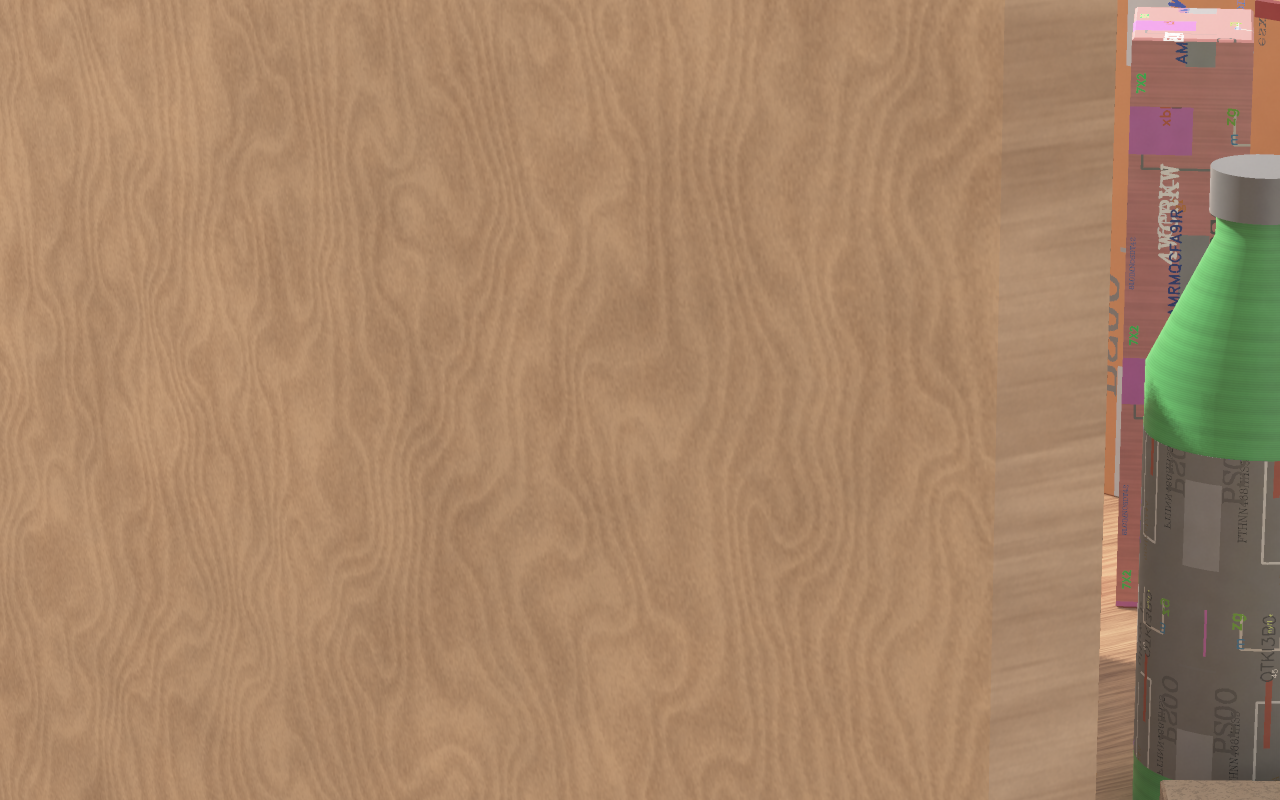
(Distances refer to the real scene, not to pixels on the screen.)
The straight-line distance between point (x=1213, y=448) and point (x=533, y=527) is 18.6 in.
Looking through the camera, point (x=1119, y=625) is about 55.7 in away.
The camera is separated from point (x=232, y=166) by 33.8 in.
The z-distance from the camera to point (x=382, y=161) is 31.5 in.
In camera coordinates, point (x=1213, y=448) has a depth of 47.6 in.
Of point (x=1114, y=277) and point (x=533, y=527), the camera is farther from point (x=1114, y=277).
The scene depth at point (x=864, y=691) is 26.9 in.
